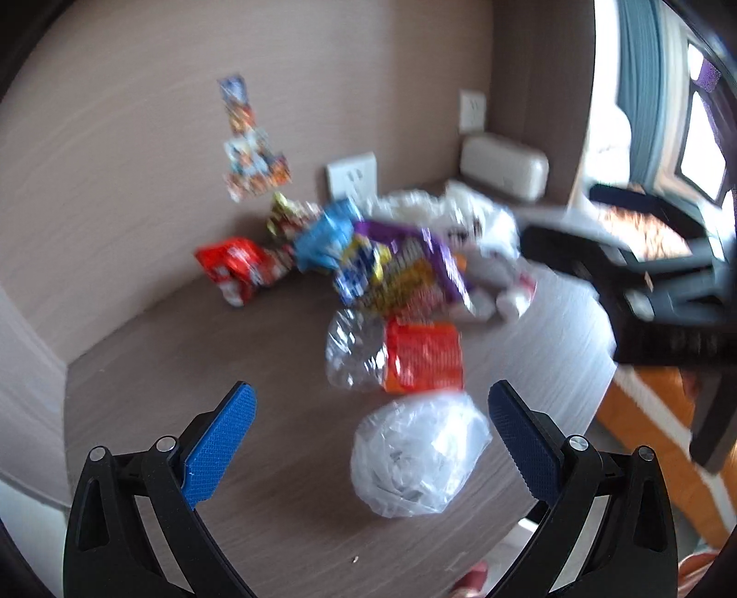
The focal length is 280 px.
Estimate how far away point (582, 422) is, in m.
0.186
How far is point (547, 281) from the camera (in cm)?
30.9
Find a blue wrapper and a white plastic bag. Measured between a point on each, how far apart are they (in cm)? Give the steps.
Blue wrapper: at (321, 245), depth ≈ 27.2 cm
White plastic bag: at (418, 449), depth ≈ 14.9 cm
Gap in the image plane ≈ 16.2 cm
Depth gap = 27.2 - 14.9 = 12.3 cm
Total distance = √(gap in the image plane² + depth gap²) = √(16.2² + 12.3²) = 20.3 cm
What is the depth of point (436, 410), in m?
0.163
